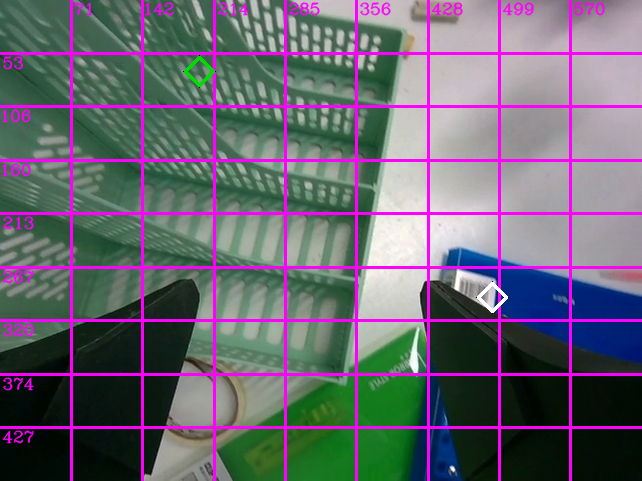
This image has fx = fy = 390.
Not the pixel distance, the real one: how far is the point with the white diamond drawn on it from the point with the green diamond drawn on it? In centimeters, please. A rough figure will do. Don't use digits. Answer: thirty-five centimetres
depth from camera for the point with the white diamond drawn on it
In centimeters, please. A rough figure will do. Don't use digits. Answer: thirty-eight centimetres
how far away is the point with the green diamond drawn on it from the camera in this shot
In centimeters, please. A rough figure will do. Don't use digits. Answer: thirty-five centimetres
